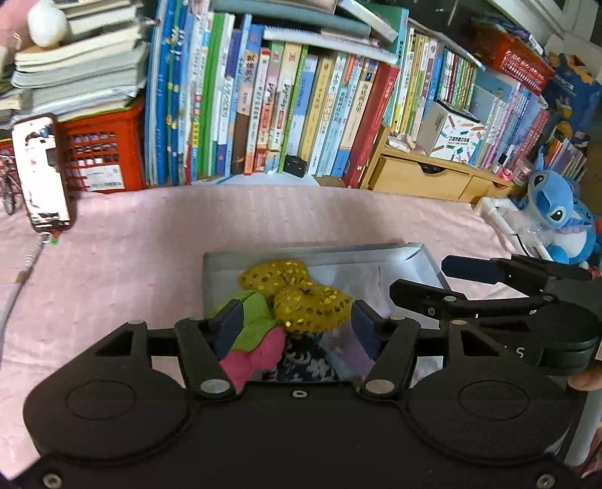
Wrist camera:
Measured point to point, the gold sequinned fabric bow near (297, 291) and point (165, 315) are 14.1 centimetres apart.
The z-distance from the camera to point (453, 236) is 47.0 centimetres.
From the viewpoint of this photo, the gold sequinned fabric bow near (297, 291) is 24.9 centimetres away.
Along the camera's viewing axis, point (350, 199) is 47.0 centimetres out.
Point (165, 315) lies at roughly 26.2 centimetres from the camera.
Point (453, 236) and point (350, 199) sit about 21.1 centimetres from each other.
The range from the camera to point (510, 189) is 56.9 centimetres.
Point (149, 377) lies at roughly 5.7 centimetres from the camera.
